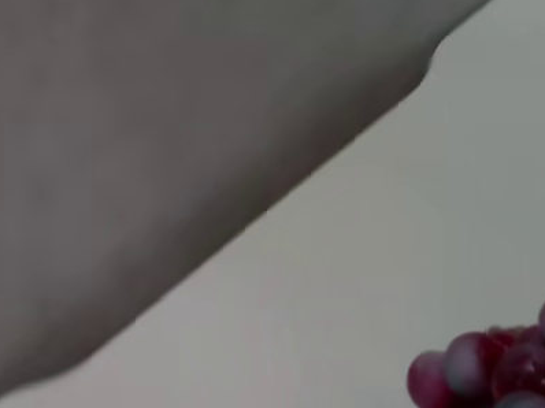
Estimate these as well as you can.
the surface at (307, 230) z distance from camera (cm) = 51.8
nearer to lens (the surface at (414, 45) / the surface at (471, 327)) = surface at (471, 327)
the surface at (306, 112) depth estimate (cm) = 57.7
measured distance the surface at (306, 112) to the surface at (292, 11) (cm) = 7.4
